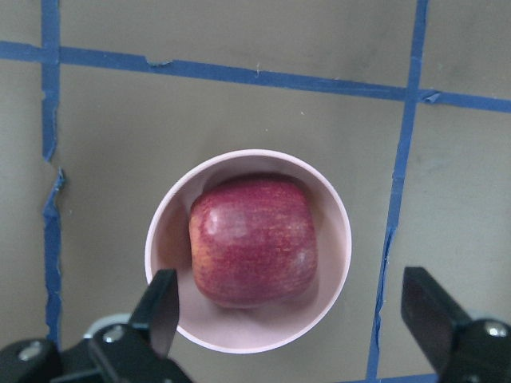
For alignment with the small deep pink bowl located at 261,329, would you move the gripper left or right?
Left
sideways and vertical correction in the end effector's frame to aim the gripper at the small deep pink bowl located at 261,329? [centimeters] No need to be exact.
Left by 1 centimeter; down by 6 centimeters
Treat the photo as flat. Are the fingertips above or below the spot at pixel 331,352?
Above
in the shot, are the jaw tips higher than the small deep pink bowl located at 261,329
Yes
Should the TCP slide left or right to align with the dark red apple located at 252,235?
Left
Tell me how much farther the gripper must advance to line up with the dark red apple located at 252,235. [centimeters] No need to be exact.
About 4 centimeters
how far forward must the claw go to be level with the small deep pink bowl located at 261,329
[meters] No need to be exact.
About 0.07 meters
